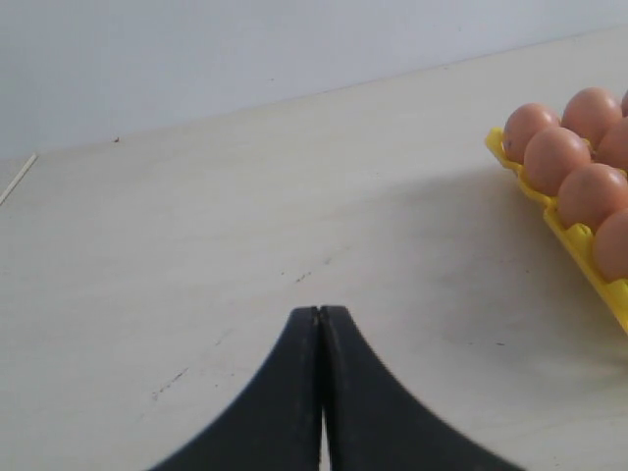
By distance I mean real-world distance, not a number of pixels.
From the spot at pixel (206, 209), how far is the spot at pixel (297, 83)? Tell me briefly. -> Best guess: 26.0 cm.
i need the depth for the spot at pixel (163, 282)
Tell me briefly. -> Roughly 39.8 cm.
Depth estimate for the spot at pixel (556, 186), please. Answer in a sentence. -> The camera is 32.9 cm from the spot at pixel (556, 186).
Distance between the spot at pixel (163, 282) and the spot at pixel (556, 186) please
Tell me briefly. -> Around 30.5 cm, point to point.
Could you estimate how far the spot at pixel (206, 209) is from the camera? Tell me briefly. -> About 47.6 cm.
Which is closer: the spot at pixel (247, 157), the spot at pixel (297, 83)? Answer in a sentence. -> That would be the spot at pixel (247, 157).
From where this photo was taken, how far away is the spot at pixel (144, 392)? Answer in a sentence. -> The depth is 31.4 cm.
Please compute the straight-line distance between the spot at pixel (144, 392) and the spot at pixel (247, 157). Answer in a sentence. -> That's roughly 30.0 cm.
